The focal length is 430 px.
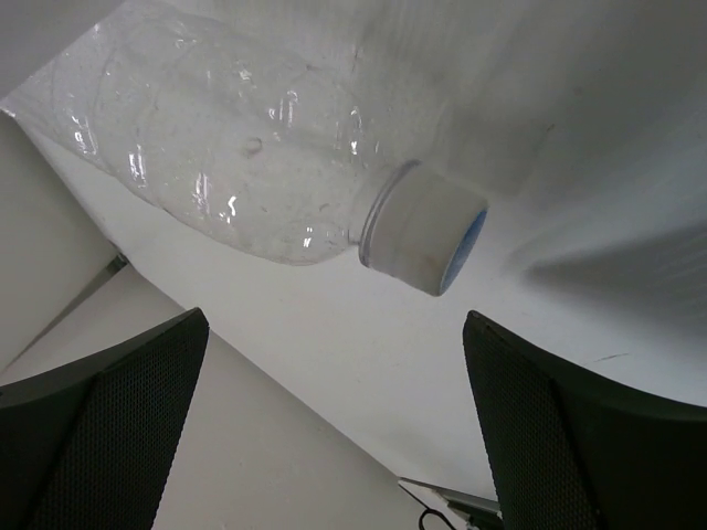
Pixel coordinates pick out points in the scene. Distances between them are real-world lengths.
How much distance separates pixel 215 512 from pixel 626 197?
90.2 centimetres

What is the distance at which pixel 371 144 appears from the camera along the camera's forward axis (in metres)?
0.15

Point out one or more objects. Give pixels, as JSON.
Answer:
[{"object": "clear bottle", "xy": [244, 166]}]

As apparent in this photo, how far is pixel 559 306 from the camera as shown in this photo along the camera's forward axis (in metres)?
0.16

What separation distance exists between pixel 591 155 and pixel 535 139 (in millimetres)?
14

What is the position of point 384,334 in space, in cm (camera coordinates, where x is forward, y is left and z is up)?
(28.5, -2.0, -4.1)

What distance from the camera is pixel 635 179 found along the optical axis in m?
0.10

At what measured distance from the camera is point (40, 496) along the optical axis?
0.07 metres

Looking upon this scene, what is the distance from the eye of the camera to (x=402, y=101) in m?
0.13

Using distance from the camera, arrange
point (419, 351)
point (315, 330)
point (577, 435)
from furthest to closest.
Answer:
1. point (315, 330)
2. point (419, 351)
3. point (577, 435)

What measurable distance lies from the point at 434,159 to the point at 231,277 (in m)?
0.33

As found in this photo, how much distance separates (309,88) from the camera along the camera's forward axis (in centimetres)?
14.1

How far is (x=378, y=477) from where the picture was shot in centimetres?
87.8

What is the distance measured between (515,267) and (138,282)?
3.053ft

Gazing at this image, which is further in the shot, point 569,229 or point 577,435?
point 569,229

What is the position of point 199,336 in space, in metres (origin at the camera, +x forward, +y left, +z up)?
(0.143, 0.051, -0.021)

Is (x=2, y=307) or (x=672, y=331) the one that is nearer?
(x=672, y=331)

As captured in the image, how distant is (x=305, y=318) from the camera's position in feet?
1.23
